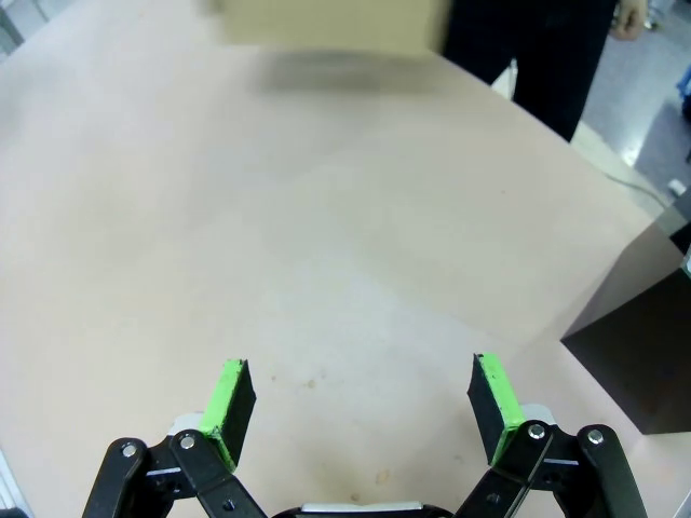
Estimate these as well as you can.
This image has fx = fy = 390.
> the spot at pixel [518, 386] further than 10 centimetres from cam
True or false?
True.
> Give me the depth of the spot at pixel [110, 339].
27.8 centimetres.
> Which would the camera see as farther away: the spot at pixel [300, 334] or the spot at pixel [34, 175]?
The spot at pixel [34, 175].
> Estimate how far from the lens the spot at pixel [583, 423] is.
22.6 centimetres.
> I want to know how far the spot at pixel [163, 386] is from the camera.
26.1 centimetres.
